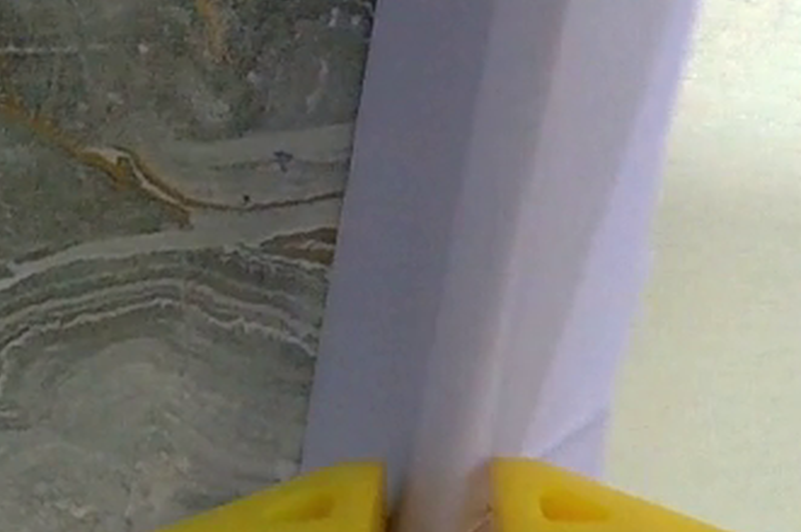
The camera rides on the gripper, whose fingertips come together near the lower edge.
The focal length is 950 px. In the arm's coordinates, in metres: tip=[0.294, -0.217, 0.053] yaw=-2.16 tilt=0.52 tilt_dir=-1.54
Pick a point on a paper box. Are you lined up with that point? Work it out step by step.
Paper box: at (480, 61)
Spot straight below the gripper: (431, 515)
Error right in the picture ≈ 0.007 m
Error up in the picture ≈ 0.045 m
Picture right, in the arm's axes = (cos(yaw), sin(yaw)) = (cos(-2.16), sin(-2.16)) = (-0.556, -0.831)
Picture up, in the arm's axes = (-sin(yaw), cos(yaw)) = (0.831, -0.556)
Move = error right * picture right + error up * picture up = 0.007 * (-0.556, -0.831) + 0.045 * (0.831, -0.556) = (0.034, -0.031) m
New position = tip + move = (0.294, -0.217) + (0.034, -0.031) = (0.328, -0.248) m
Length of the move = sqrt(0.034^2 + (-0.031)^2) = 0.046 m
Lined up (within 0.02 m)? 0.046 >= 0.02, so no
